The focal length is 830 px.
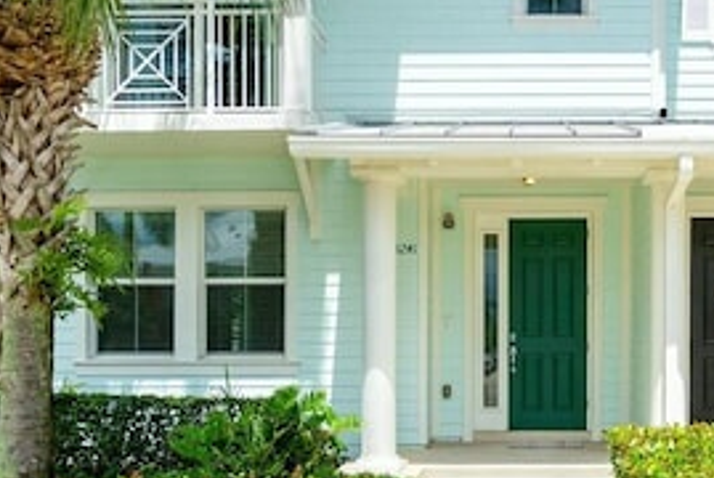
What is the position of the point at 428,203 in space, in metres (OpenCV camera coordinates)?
(0.87, -0.41, 9.72)

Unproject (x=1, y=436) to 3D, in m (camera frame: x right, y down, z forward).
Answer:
(-2.04, 1.20, 5.43)

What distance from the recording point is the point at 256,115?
871cm

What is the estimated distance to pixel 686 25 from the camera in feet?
30.7

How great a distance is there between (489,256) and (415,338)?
133 cm

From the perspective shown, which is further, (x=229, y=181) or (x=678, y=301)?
(x=229, y=181)

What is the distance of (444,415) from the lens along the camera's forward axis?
962 centimetres

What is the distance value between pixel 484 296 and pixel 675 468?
5.40 metres

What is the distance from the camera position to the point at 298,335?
9352 millimetres

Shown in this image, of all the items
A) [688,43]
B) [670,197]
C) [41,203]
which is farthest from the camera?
[688,43]

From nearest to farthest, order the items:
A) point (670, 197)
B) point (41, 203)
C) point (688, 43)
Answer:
point (41, 203) → point (670, 197) → point (688, 43)

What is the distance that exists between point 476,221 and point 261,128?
2.71m

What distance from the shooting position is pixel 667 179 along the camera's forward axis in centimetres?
772

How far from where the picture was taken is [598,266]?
9.39 meters

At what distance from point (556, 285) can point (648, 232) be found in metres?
1.55

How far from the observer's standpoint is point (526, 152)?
766 cm

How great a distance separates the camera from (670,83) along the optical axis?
932 centimetres

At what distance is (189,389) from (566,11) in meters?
5.94

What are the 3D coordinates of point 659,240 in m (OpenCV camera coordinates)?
(2.96, 0.00, 7.76)

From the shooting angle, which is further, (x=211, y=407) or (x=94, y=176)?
(x=94, y=176)

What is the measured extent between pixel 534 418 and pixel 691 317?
2.22 meters

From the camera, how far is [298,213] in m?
9.50

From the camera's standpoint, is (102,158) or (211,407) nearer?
(211,407)
